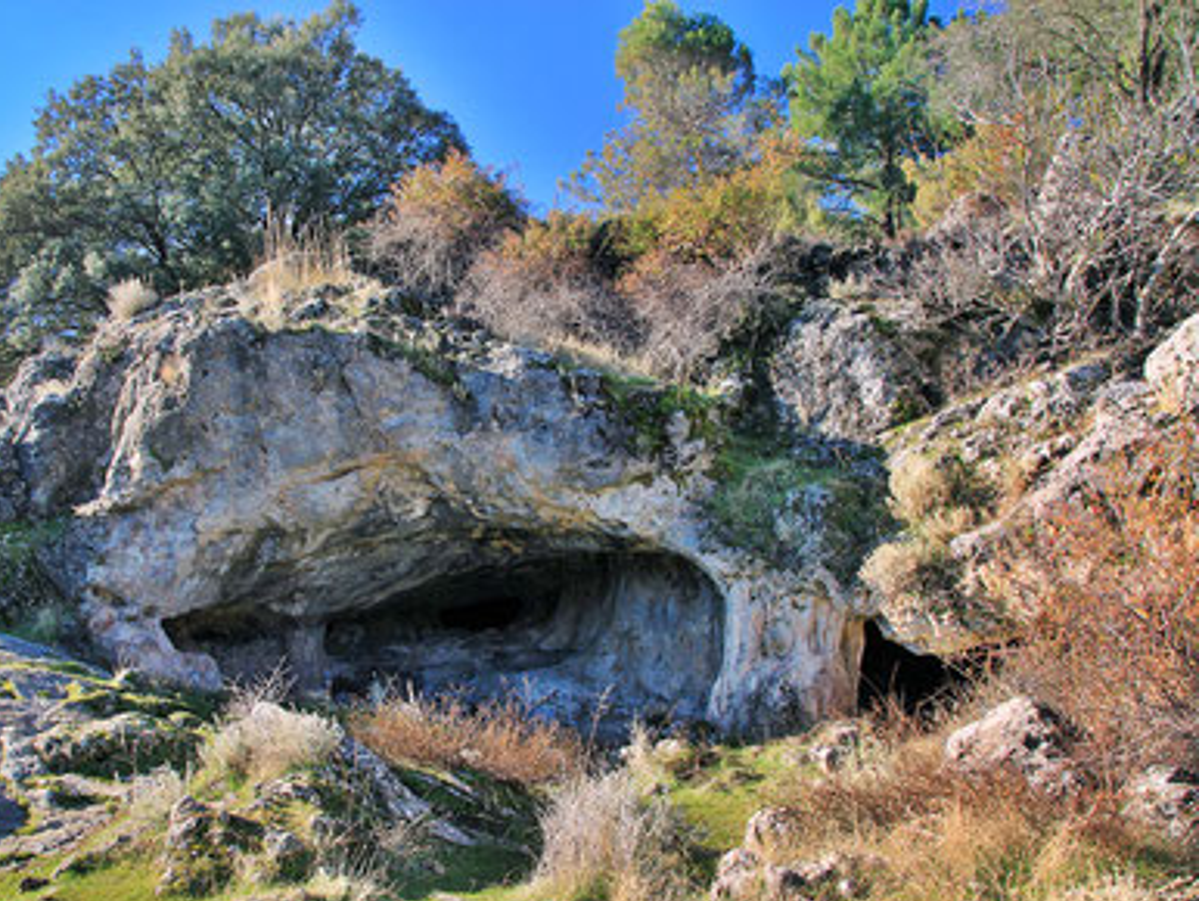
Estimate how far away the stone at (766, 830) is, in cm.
551.6
